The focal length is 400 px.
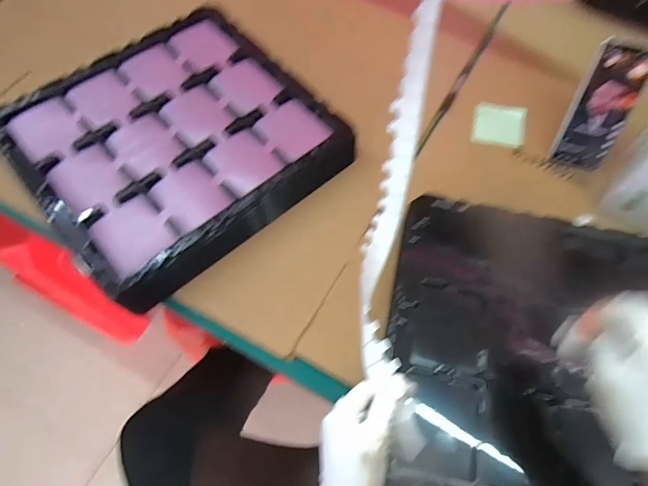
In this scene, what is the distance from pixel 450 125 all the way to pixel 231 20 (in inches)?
15.01

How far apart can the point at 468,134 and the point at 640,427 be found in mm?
477

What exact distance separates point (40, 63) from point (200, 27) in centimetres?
44.5

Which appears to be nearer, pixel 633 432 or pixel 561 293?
pixel 633 432

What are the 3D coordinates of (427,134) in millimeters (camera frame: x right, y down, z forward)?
(168, -173, 644)

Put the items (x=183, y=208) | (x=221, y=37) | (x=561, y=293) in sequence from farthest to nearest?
(x=221, y=37)
(x=183, y=208)
(x=561, y=293)

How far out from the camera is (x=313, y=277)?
55.3cm

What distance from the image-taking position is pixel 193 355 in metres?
0.865

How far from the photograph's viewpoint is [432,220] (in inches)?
19.11

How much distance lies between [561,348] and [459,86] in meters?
0.496

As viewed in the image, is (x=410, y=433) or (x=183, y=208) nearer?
(x=410, y=433)

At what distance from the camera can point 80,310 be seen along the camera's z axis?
43.40 inches

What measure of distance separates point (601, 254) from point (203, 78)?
0.595 meters

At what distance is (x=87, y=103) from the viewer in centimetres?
59.8

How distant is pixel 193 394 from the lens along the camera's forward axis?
556 millimetres

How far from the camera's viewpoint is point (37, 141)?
56.2cm

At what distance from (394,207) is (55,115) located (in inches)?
18.80

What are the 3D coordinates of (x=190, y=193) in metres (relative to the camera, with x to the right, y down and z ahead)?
(-0.168, -0.060, 0.530)

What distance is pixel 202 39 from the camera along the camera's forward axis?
0.639 m

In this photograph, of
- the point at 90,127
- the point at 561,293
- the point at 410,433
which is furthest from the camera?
the point at 90,127

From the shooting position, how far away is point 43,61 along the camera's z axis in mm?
883

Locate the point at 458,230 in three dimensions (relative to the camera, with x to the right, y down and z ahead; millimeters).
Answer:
(167, -15, 480)
